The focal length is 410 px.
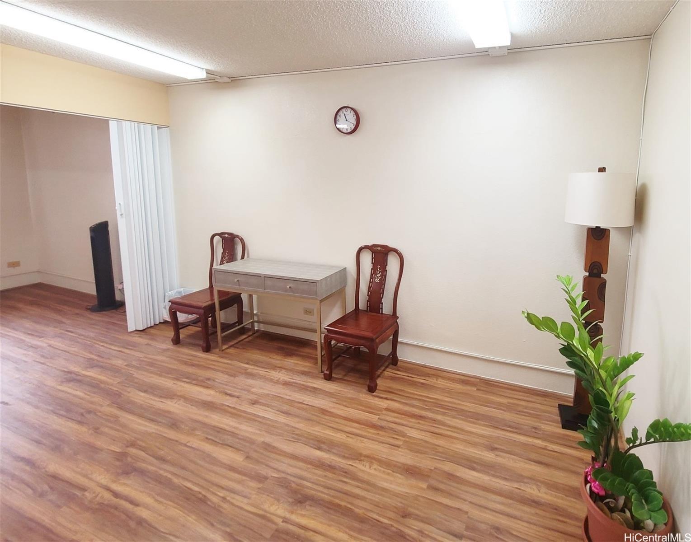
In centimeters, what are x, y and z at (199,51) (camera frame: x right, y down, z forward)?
(-113, -170, 317)

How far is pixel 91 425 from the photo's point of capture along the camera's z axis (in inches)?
111

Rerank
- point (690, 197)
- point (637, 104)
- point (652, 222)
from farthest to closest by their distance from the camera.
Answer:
point (637, 104), point (652, 222), point (690, 197)

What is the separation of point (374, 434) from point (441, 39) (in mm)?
2731

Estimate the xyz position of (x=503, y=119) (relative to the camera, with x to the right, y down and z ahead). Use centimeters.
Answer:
(120, -116, 310)

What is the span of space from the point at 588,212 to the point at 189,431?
2920mm

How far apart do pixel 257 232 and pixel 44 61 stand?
2248 mm

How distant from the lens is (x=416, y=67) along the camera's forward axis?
3.31 meters

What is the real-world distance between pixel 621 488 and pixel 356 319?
7.32 feet

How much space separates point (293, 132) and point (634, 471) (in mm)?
3534

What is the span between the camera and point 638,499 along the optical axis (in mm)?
1509

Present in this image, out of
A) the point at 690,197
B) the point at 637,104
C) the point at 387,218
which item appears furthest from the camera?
the point at 387,218

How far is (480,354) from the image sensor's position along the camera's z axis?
346 centimetres

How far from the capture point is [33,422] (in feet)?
9.33

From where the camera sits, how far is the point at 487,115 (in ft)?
10.3

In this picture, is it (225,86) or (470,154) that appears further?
(225,86)

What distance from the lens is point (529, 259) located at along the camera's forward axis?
3164 millimetres

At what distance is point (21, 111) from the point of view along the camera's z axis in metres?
5.94

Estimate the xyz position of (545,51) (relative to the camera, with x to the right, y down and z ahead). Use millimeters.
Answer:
(1420, -1560, 2904)

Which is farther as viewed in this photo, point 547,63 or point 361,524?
point 547,63

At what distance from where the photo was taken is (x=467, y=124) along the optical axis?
3225 mm

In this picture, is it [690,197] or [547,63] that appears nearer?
[690,197]

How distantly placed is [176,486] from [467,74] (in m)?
3.42
